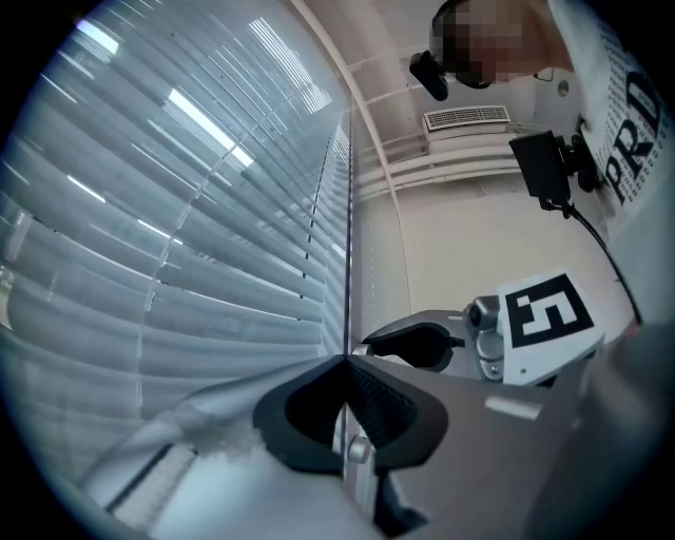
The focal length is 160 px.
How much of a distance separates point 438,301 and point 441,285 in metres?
0.16

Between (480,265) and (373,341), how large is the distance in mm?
1773

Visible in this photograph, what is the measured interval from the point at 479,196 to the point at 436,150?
2.708 feet

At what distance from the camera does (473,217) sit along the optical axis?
146.6 cm

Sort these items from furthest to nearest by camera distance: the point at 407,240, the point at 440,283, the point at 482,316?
the point at 407,240
the point at 440,283
the point at 482,316

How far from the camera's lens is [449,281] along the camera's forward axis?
1.37 meters

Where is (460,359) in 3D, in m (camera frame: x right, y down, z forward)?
(0.106, 0.077, 0.108)

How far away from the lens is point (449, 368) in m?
0.11

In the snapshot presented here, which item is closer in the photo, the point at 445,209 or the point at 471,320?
the point at 471,320

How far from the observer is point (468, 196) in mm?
1568

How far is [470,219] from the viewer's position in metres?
1.47

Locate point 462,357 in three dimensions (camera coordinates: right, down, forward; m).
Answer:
(0.108, 0.076, 0.108)

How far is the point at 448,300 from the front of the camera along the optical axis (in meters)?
1.31

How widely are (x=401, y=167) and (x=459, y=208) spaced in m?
0.87

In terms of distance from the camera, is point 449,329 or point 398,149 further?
point 398,149

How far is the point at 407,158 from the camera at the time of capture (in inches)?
66.17

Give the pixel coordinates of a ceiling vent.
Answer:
[463, 116]

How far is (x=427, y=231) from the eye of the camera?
1662 mm
